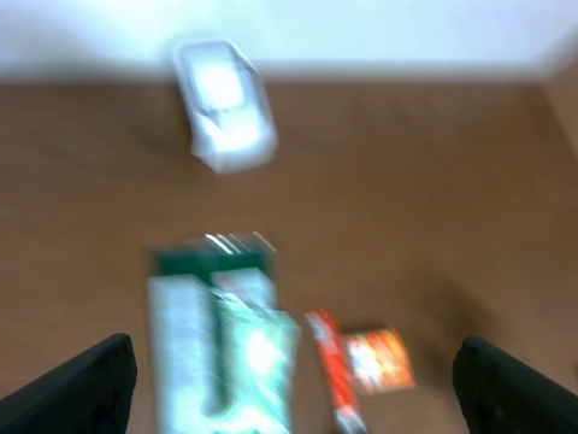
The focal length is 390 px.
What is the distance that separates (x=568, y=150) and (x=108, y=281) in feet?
3.061

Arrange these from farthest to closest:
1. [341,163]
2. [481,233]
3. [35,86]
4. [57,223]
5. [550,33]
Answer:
[550,33]
[481,233]
[341,163]
[35,86]
[57,223]

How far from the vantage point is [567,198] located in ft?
2.574

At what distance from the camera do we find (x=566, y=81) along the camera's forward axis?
0.844m

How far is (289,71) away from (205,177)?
0.237m

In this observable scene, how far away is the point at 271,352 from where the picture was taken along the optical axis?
1.467ft

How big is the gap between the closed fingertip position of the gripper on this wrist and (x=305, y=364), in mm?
414

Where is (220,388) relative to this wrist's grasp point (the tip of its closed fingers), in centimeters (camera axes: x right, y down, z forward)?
(-7.3, 15.2, 32.6)

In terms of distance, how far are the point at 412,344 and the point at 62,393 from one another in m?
0.543

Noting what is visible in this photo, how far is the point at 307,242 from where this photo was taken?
0.536 meters

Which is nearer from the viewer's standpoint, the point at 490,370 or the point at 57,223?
the point at 490,370

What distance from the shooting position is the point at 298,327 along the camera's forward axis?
1.618 feet

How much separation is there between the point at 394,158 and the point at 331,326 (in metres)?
0.298

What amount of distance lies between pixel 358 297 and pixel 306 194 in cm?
16.0

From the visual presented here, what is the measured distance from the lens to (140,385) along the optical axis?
410mm

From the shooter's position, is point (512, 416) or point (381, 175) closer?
point (512, 416)

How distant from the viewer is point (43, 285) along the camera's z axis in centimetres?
40.8

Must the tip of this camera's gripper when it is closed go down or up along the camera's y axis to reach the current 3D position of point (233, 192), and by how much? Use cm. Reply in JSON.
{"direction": "up", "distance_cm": 6.7}

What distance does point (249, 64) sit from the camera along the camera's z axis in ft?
1.944

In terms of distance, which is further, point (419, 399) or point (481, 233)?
point (481, 233)

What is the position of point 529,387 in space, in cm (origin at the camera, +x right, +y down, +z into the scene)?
(4.3, 3.0, 6.9)

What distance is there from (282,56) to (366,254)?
12.86 inches

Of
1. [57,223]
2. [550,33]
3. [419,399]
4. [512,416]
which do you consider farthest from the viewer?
[550,33]

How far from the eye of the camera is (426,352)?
21.63 inches

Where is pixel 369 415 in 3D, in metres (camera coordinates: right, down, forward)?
(0.101, 0.250, 0.490)

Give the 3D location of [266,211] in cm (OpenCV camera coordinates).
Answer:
(-3.0, -0.7, 52.8)

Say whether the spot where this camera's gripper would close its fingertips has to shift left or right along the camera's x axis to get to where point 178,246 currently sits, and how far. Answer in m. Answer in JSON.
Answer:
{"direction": "left", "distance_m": 0.132}
